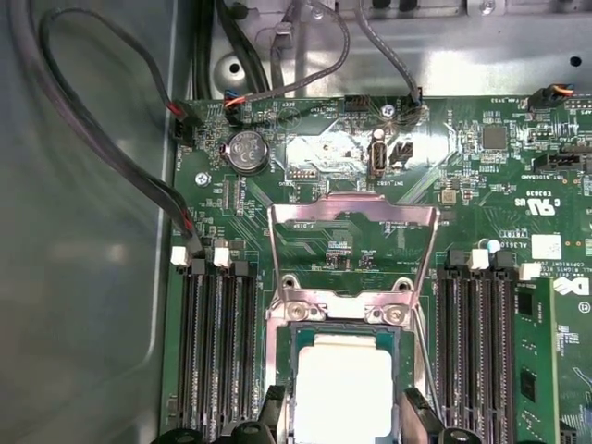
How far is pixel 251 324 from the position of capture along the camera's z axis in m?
0.178

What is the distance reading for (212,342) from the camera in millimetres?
179

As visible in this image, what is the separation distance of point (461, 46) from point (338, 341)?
170 mm

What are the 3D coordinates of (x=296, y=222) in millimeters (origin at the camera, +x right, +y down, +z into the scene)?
(0, -2, 183)

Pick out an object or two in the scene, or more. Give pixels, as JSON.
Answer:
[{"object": "cpu cover", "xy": [351, 215]}]

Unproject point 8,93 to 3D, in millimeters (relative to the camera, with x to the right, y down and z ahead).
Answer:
(-77, -35, 97)

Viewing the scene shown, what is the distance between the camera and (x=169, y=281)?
7.35 inches

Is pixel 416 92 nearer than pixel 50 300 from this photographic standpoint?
No

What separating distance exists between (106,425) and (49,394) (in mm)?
40

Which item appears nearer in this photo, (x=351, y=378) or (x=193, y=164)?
(x=351, y=378)

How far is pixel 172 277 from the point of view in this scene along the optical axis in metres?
0.187

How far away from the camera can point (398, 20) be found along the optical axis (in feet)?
0.671

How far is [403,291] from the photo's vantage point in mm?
174

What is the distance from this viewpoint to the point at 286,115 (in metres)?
0.191

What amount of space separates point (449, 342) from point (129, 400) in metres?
0.146

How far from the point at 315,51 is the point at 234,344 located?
0.165 meters

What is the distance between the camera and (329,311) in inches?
6.80
